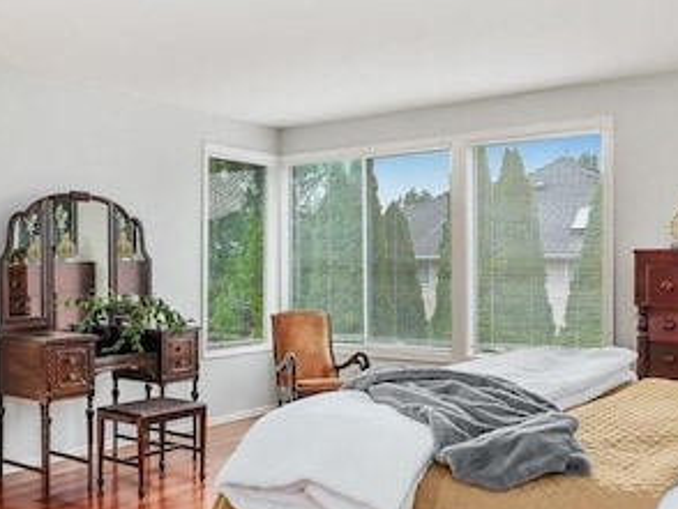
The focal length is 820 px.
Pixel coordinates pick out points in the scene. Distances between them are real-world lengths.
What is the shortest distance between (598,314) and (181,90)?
305 centimetres

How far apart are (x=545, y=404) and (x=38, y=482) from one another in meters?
3.04

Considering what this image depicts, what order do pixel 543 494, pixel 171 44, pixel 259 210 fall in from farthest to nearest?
pixel 259 210, pixel 171 44, pixel 543 494

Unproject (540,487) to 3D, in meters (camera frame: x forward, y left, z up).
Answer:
(1.99, -0.45, -0.54)

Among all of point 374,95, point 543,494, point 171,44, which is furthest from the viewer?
point 374,95

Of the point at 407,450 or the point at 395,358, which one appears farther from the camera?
the point at 395,358

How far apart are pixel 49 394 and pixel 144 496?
735 mm

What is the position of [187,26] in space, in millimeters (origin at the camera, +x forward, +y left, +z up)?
(3941, 744, 1115)

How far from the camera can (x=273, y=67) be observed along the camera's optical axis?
481 centimetres

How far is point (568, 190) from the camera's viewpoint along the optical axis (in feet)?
18.7

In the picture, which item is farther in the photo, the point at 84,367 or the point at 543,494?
the point at 84,367

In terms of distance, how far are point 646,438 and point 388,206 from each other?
13.4 feet

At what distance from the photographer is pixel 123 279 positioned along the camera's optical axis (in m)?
5.15

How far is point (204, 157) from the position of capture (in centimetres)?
608

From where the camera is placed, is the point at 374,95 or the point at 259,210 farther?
the point at 259,210

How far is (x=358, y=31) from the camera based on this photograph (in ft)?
13.6

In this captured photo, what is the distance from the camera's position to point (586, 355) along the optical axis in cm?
385

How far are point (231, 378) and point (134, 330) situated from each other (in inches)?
66.7

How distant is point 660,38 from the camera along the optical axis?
4.50 meters

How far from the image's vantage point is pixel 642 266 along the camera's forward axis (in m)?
4.89

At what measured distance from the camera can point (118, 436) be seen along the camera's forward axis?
4.82 metres

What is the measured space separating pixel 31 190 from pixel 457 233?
2998 mm

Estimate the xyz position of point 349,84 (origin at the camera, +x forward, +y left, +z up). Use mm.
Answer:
(5292, -45, 1085)
